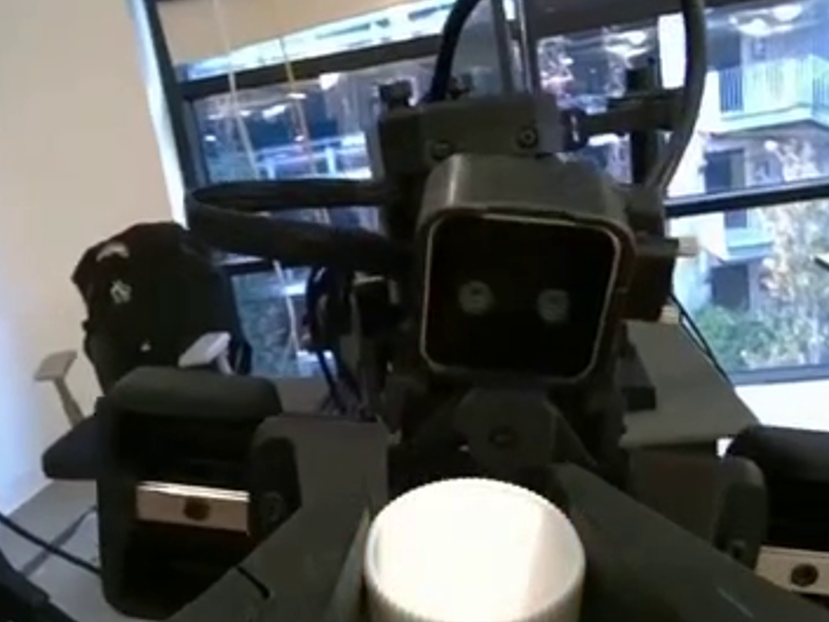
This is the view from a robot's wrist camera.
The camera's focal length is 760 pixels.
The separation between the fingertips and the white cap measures 20 millimetres.
